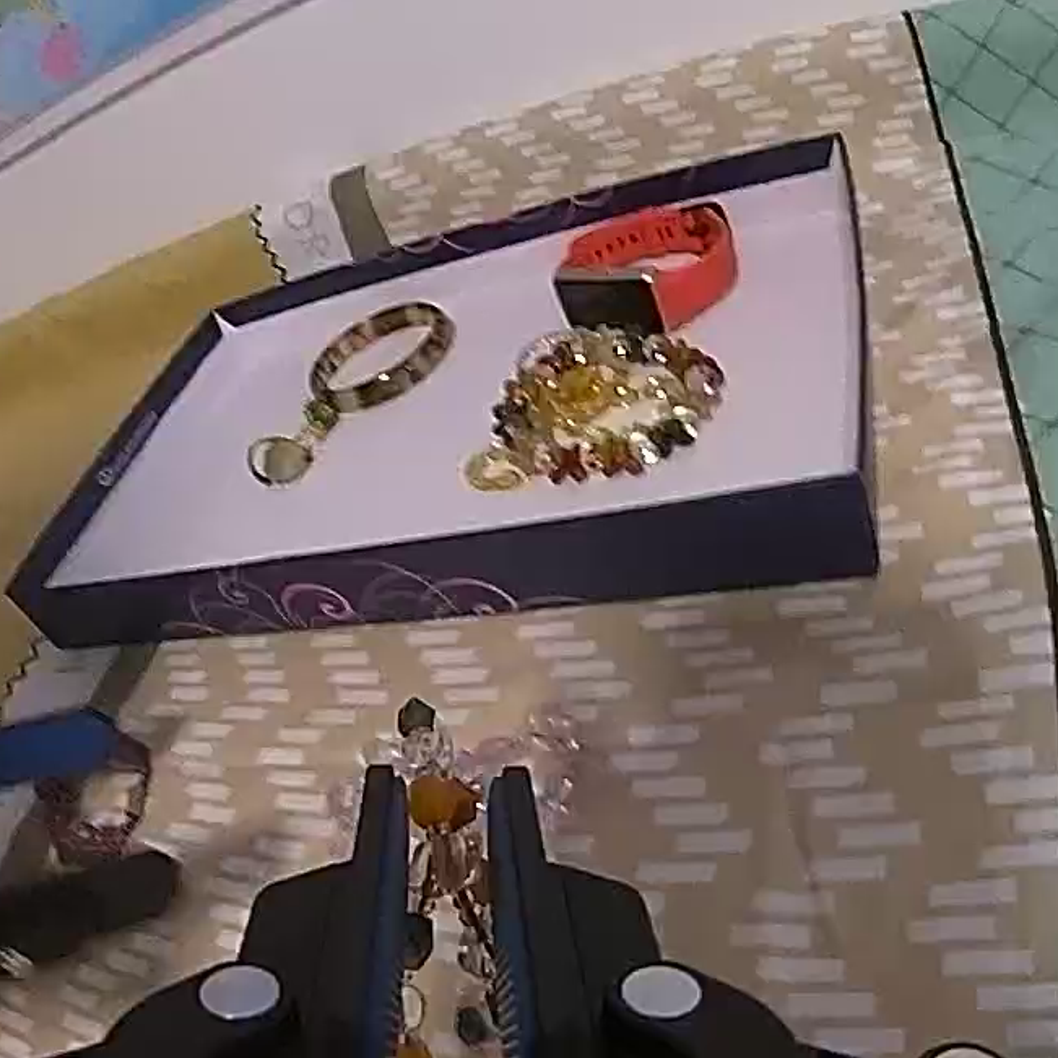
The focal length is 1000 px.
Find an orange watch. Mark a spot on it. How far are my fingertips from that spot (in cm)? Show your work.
Where the fingertips would meet: at (449, 823), depth ≈ 12.9 cm
Orange watch: at (607, 277), depth ≈ 32.2 cm
Forward = object depth - fingertip depth = 32.2 - 12.9 = 19.3 cm
Right of the fingertips ≈ 5.4 cm
Down from the fingertips ≈ -12.7 cm
Straight-line distance = sqrt(forward^2 + right^2 + down^2) = sqrt(19.3^2 + 5.4^2 + (-12.7)^2) = 23.7 cm
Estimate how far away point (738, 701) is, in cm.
21.1
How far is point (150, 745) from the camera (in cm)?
29.7
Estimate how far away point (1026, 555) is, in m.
0.20
